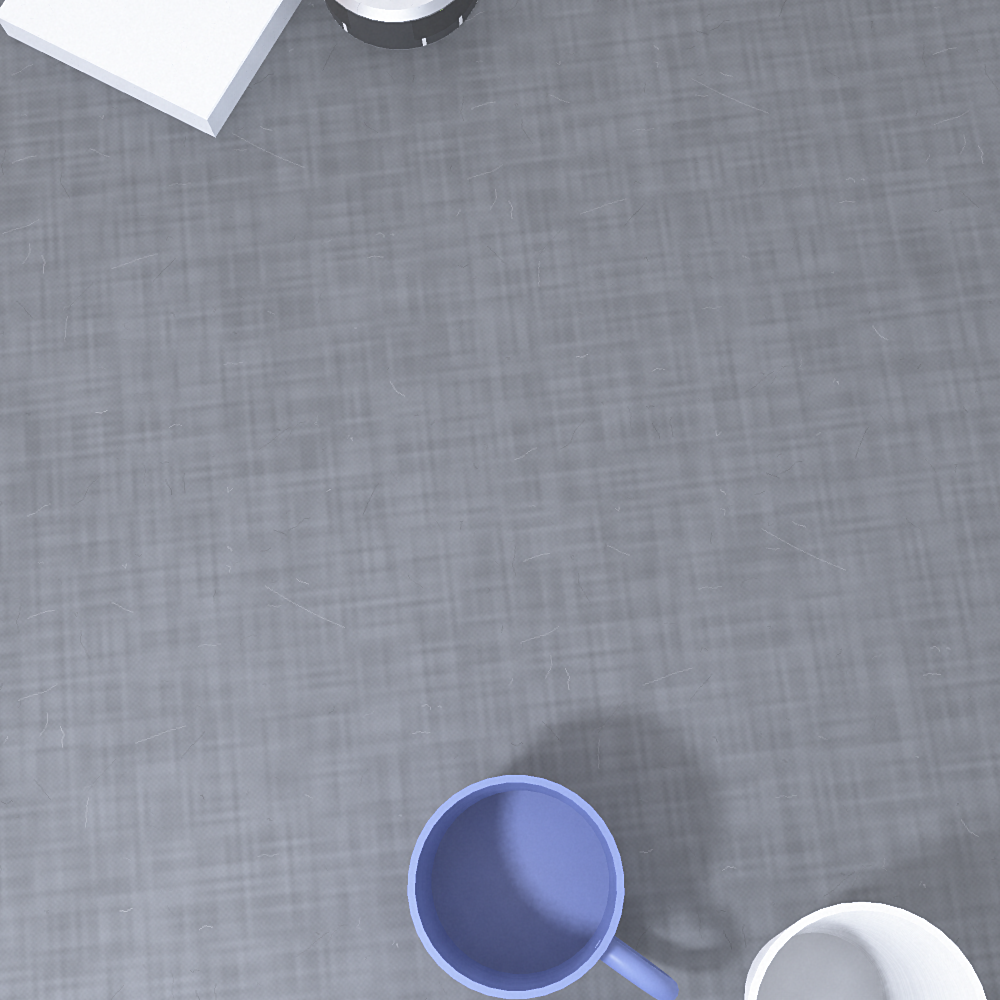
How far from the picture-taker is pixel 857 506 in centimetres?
70.3

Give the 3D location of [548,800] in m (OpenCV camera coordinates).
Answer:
(0.022, 0.137, 0.672)

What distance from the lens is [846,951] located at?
2.142ft

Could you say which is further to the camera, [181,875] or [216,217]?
[216,217]

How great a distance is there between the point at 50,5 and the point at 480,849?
0.478m

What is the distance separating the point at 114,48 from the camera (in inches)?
29.56

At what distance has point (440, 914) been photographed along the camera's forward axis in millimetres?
662

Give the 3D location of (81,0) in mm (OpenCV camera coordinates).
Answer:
(-215, -257, 758)

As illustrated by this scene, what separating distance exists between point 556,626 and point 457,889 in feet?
0.422

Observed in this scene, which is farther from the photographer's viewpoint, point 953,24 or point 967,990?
point 953,24

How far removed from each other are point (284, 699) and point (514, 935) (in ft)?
0.496

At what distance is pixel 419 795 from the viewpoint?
679mm

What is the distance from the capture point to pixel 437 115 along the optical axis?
75.8cm

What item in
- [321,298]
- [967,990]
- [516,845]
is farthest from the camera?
[321,298]

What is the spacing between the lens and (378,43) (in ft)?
2.492

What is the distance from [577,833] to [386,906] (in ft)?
0.304

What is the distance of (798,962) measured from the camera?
65.2cm

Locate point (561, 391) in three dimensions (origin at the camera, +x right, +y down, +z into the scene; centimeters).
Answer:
(3.0, -5.3, 72.2)

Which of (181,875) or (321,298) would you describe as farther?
(321,298)

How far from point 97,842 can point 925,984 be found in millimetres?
369

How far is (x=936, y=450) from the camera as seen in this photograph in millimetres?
708

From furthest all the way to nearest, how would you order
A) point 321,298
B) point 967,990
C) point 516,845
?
point 321,298 → point 516,845 → point 967,990

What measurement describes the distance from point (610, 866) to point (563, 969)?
4.7 centimetres
